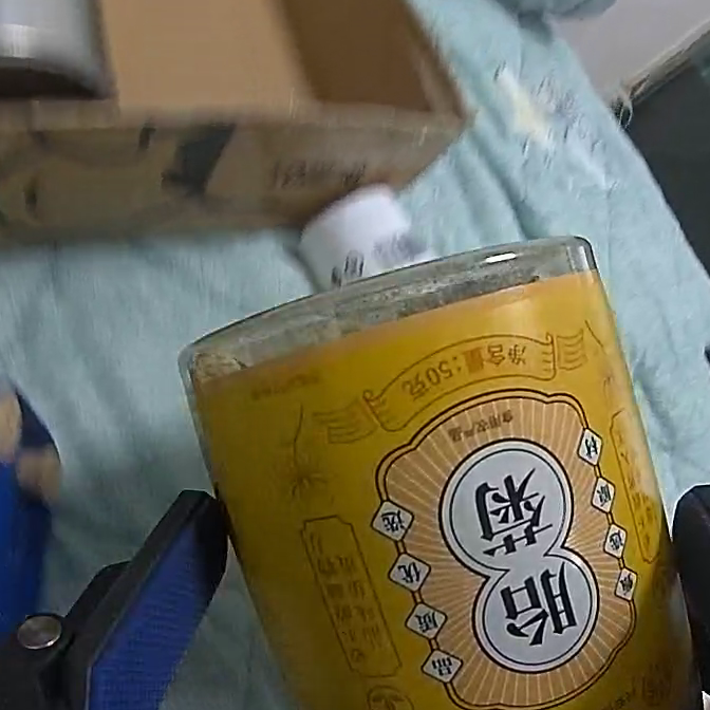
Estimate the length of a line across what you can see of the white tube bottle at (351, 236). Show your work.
Physical span ≈ 4.9 cm
Endpoints: (298, 255), (410, 217)
Span in the image = √((410 - 298)² + (255 - 217)²) = 118 px
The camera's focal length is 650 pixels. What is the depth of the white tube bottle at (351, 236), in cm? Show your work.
Distance from the camera = focal length × physical span / span in the image = 650 × 4.9 / 118 = 27.0 cm
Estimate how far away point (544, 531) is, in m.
0.091
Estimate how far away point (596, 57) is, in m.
2.186
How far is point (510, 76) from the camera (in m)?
0.523
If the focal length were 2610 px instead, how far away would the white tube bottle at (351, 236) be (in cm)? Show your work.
Distance from the camera = focal length × physical span / span in the image = 2610 × 4.9 / 118 = 108.4 cm
